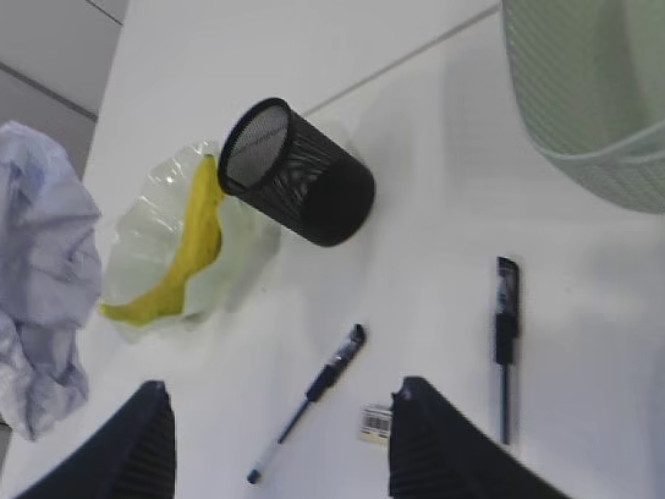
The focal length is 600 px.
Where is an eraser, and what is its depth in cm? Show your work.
Position in the image: (378, 423)
Edge pixels: (373, 443), (378, 405)
Apparent size = sqrt((378 - 373)^2 + (443 - 405)^2) = 38 px
True size ≈ 2.5 cm
Depth = focal length * true size / apparent size = 600 * 2.5 / 38 = 39.5 cm
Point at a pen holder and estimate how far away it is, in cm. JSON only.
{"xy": [300, 177], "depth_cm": 44.6}
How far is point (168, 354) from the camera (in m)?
0.64
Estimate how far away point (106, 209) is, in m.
0.91
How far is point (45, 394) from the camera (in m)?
0.19
